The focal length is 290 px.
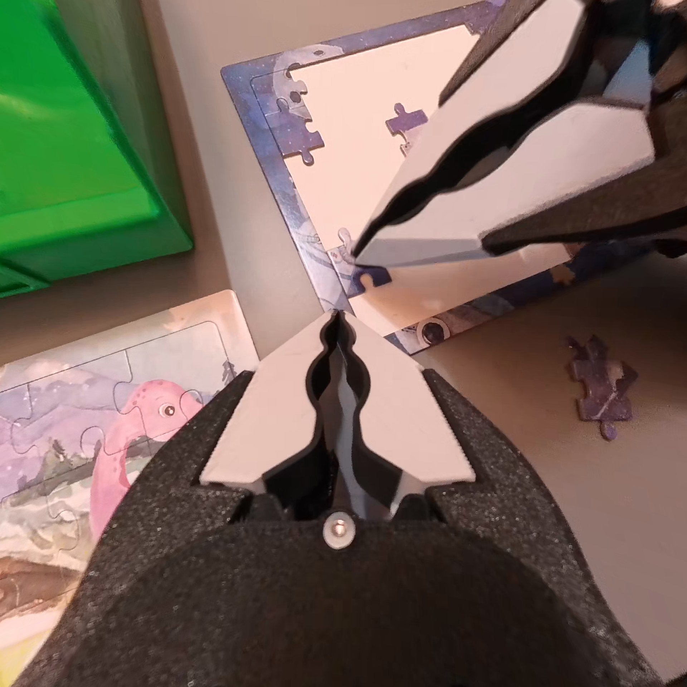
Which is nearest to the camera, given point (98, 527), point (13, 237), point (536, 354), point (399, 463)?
point (399, 463)

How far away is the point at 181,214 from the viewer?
146 mm

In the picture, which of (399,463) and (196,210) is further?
(196,210)

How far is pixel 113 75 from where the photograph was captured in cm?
9.1

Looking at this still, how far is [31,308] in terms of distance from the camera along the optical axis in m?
0.15

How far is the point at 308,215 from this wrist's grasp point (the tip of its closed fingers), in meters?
0.07

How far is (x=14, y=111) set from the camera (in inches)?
6.67

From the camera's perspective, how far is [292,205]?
169mm

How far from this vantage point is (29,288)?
12.1 cm

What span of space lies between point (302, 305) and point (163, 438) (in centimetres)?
9.3

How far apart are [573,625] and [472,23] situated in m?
0.32

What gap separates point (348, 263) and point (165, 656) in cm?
15.4

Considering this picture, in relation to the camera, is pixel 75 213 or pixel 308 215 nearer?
pixel 75 213

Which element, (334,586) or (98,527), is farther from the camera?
(98,527)

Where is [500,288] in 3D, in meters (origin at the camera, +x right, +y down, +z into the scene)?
(0.090, -0.031, 0.165)

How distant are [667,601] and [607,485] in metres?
0.05

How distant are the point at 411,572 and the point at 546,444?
13.9cm

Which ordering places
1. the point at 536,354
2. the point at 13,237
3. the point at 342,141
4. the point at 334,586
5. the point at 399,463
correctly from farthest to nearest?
the point at 342,141 > the point at 536,354 > the point at 13,237 > the point at 399,463 > the point at 334,586

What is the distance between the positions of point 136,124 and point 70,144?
4.42 inches

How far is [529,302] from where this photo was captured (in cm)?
16.4

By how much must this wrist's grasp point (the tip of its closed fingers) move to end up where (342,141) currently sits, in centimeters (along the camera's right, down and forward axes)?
(-0.1, -11.2, 2.8)

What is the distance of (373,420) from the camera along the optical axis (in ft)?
0.26

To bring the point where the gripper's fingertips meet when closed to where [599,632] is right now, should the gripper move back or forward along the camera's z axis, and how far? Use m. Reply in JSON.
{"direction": "back", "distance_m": 0.109}

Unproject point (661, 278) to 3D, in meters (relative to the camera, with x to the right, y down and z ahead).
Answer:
(0.190, -0.039, 0.172)

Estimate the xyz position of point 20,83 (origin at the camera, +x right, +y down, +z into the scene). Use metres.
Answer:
(-0.194, -0.156, 0.173)

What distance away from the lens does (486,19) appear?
20.9 centimetres

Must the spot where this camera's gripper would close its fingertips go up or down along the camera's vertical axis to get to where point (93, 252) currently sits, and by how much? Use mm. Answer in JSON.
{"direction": "up", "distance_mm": 22}
